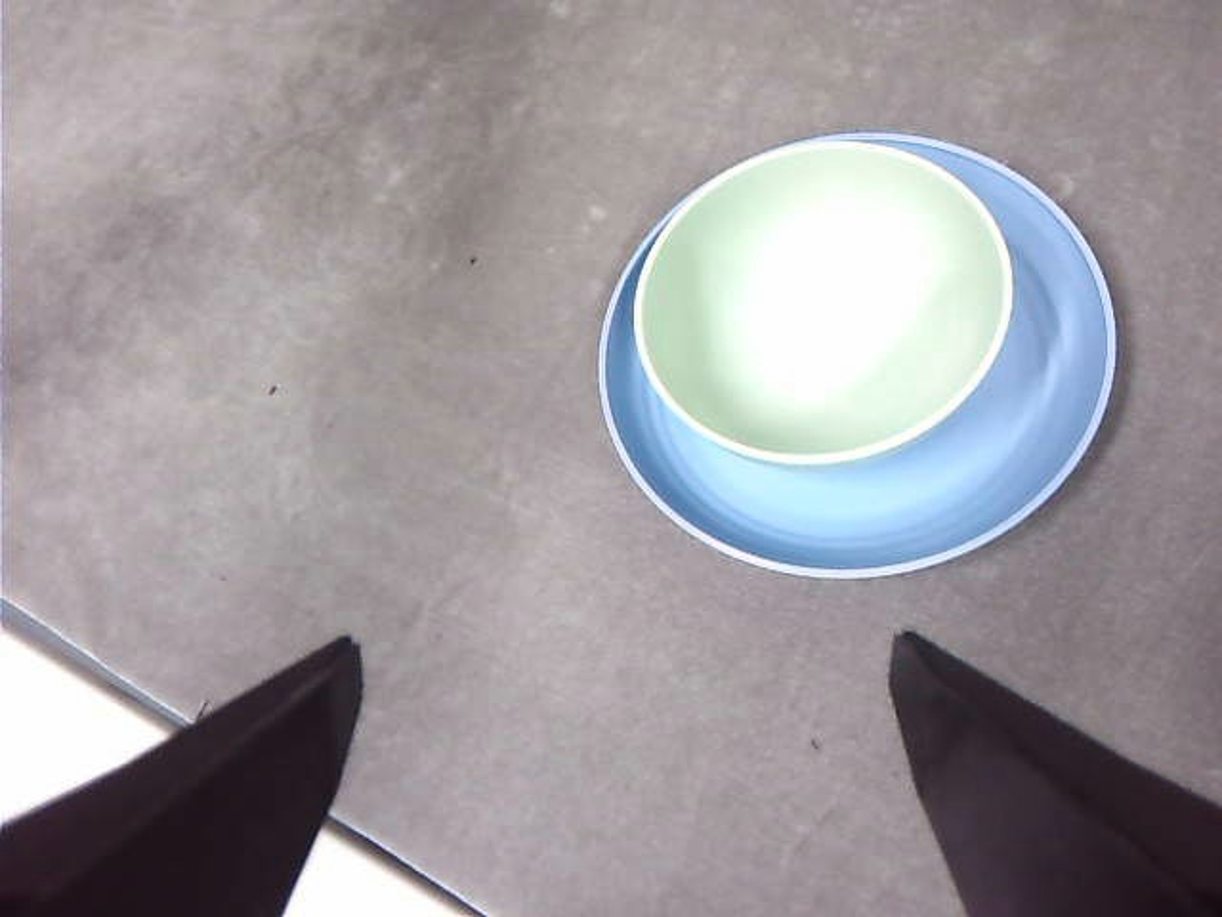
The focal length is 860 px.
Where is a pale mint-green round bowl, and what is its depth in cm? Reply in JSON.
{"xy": [821, 310], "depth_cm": 37.7}
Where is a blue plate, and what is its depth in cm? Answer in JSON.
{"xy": [902, 511], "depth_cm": 33.5}
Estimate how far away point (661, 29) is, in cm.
46.9
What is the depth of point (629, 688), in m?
0.34
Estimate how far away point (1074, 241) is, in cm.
33.9
